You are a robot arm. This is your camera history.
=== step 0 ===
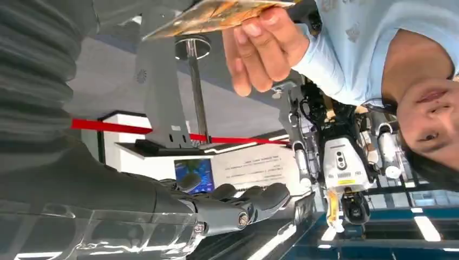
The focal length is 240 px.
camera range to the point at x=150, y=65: 1.37 m
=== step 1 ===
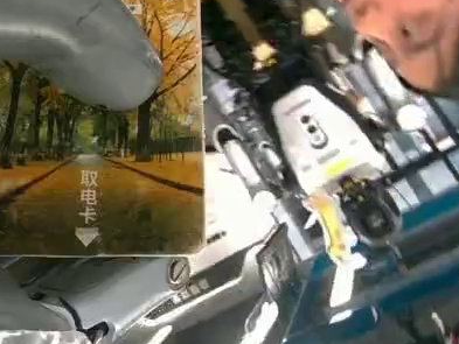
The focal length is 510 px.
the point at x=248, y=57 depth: 1.98 m
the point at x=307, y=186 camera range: 1.87 m
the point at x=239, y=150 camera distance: 1.99 m
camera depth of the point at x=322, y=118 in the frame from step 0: 1.85 m
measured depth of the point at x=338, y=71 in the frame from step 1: 1.94 m
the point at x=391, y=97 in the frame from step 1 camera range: 1.88 m
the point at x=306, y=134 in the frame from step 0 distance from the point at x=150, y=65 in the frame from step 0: 1.28 m
